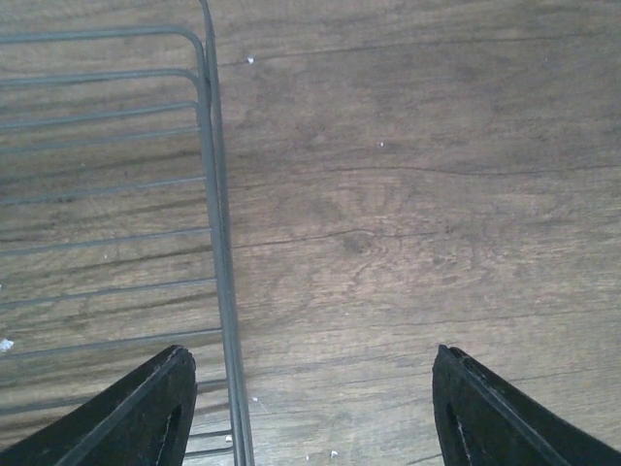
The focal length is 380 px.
**Question:** From the spot at pixel column 211, row 232, how far is the spot at pixel column 128, row 329? (Unit: mm) Reply in plain English.
**Answer:** The straight-line distance between the spot at pixel column 211, row 232 and the spot at pixel column 128, row 329 is 81 mm.

**Question:** From the spot at pixel column 322, row 49, how far is the spot at pixel column 212, row 174? (Unit: mm) Reply in plain English.
**Answer:** The straight-line distance between the spot at pixel column 322, row 49 and the spot at pixel column 212, row 174 is 113 mm.

**Question:** From the spot at pixel column 306, row 135, how far is the spot at pixel column 432, row 267? (Unit: mm) Reply in plain English.
**Answer:** The straight-line distance between the spot at pixel column 306, row 135 and the spot at pixel column 432, row 267 is 124 mm.

**Question:** Estimate how far from the lens the spot at pixel column 212, row 174 is. (Unit: mm) Reply in plain English.
**Answer:** Along the camera's viewing axis, the spot at pixel column 212, row 174 is 249 mm out.

**Question:** Let me know the depth of the spot at pixel column 404, row 442. (Unit: mm) Reply in plain English.
**Answer:** As far as I can tell, the spot at pixel column 404, row 442 is 254 mm from the camera.

